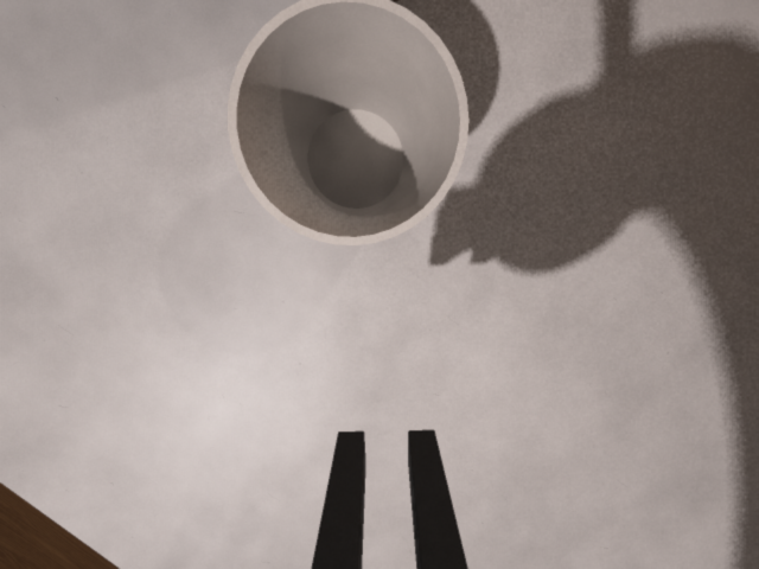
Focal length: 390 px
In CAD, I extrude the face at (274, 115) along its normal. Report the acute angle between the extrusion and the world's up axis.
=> around 81°
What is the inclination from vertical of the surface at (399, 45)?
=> around 9°
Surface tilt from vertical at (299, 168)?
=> around 9°
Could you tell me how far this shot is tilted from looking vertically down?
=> around 9°
